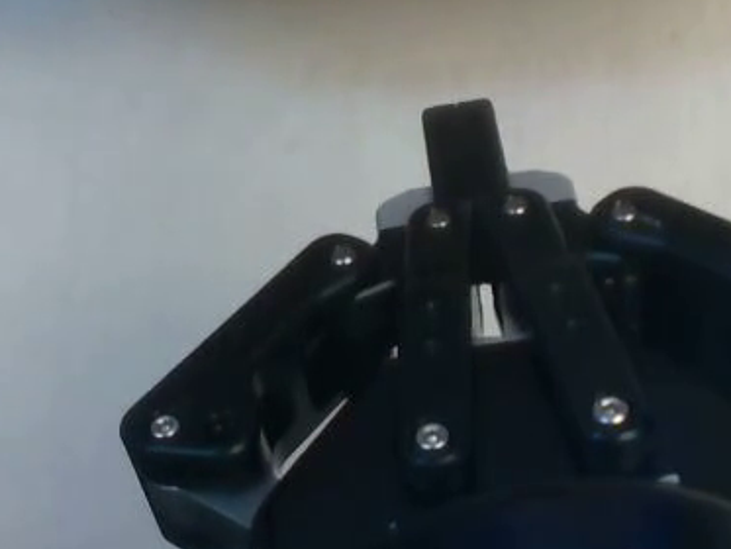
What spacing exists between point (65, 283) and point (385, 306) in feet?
1.000

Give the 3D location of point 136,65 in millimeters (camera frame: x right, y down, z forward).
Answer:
(-88, -80, 457)

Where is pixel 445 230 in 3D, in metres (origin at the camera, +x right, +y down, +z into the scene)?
(0.012, -0.007, 0.186)

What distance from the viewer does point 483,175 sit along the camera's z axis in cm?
20.5

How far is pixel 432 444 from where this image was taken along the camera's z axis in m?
0.142

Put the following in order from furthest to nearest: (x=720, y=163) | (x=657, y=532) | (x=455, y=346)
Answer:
(x=720, y=163)
(x=455, y=346)
(x=657, y=532)

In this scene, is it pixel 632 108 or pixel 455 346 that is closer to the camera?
pixel 455 346

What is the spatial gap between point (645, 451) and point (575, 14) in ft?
1.067

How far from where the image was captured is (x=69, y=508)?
48.2 cm

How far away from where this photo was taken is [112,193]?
0.464 meters

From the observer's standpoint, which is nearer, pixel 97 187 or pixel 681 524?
pixel 681 524

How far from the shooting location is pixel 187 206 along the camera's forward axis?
462 millimetres

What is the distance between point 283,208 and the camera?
0.459 m

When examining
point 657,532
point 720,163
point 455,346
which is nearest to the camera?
point 657,532

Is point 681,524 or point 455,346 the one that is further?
point 455,346

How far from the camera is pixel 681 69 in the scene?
0.441 meters

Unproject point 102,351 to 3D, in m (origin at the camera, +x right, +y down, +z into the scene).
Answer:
(-0.105, 0.031, 0.472)

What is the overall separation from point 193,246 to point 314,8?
0.331 feet

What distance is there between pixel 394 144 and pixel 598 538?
33.9 cm

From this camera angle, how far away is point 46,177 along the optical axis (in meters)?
0.465

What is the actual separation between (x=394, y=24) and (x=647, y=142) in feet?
0.335

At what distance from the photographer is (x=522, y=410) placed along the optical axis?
5.93 inches

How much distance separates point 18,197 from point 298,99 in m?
0.118
